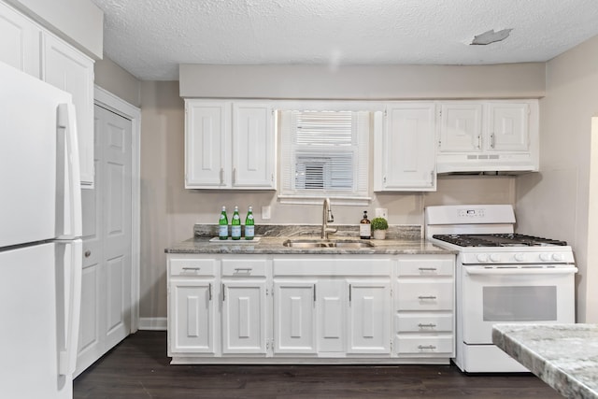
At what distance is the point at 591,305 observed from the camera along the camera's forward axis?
8.15 feet

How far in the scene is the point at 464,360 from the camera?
2541 millimetres

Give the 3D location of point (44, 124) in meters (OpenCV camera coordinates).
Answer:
(-0.84, -0.25, 1.18)

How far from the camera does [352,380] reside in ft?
8.14

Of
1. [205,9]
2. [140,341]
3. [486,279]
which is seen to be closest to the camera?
[205,9]

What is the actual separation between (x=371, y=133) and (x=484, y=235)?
136 centimetres

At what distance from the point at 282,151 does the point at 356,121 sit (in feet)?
2.41

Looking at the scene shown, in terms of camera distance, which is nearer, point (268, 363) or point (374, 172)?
point (268, 363)

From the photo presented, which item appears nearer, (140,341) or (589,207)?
(589,207)

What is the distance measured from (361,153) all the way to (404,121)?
481 millimetres

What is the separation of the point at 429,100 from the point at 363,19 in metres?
1.09

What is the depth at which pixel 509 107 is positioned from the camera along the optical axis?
301cm

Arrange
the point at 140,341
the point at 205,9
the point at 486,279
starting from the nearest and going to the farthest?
the point at 205,9, the point at 486,279, the point at 140,341

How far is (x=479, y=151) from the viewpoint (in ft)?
9.87

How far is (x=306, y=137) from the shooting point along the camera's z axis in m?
3.31

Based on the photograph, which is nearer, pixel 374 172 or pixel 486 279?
pixel 486 279

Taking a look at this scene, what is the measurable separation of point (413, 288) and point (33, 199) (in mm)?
2353

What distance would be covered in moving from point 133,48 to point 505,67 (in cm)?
296

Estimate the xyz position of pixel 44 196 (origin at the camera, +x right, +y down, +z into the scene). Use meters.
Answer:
(-0.83, -0.01, 1.17)

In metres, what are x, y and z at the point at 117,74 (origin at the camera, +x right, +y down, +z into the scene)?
(-1.51, -1.04, 2.97)

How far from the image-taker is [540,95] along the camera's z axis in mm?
2941

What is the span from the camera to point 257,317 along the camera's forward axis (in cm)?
263

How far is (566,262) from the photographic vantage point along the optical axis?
2514 millimetres
